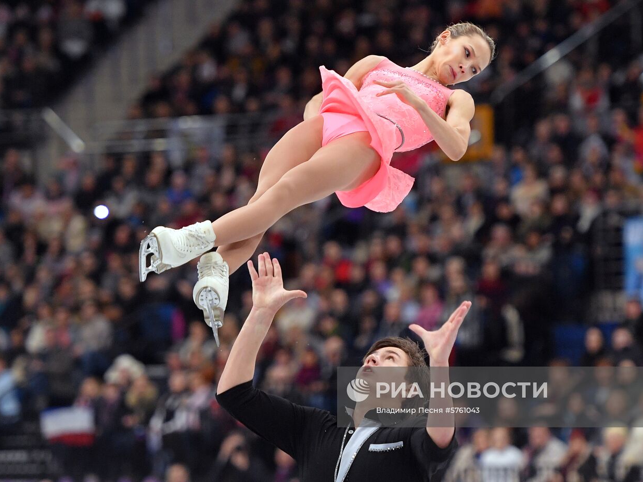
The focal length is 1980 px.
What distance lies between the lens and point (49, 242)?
948 inches

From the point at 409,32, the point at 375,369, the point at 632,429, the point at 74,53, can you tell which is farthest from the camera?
the point at 74,53

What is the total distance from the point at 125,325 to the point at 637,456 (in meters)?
8.11

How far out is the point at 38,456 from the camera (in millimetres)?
19210

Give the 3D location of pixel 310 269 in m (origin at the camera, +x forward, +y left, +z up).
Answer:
(20.35, 0.11, -0.29)

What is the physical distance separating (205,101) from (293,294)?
67.8 feet

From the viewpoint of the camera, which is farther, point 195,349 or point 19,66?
point 19,66

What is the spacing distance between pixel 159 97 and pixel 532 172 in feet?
34.0

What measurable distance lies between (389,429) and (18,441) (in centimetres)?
1314

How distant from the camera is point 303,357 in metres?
17.9

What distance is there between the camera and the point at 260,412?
7.28m

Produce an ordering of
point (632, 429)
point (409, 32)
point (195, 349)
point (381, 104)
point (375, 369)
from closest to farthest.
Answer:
point (375, 369) < point (381, 104) < point (632, 429) < point (195, 349) < point (409, 32)

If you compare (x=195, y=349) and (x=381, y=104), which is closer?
(x=381, y=104)

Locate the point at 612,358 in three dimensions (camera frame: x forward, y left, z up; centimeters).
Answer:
(1617, -237, -96)

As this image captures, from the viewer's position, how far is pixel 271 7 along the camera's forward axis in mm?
29835

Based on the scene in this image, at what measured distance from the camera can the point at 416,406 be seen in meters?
7.23

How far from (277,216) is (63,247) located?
52.9 feet

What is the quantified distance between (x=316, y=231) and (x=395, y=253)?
1689 millimetres

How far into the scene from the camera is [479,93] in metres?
22.7

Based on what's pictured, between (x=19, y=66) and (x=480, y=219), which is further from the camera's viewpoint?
(x=19, y=66)

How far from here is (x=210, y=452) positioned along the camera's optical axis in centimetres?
1735

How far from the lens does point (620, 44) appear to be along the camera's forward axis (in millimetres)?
23598

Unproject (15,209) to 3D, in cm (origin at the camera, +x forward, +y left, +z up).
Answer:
(2542, 392, 40)
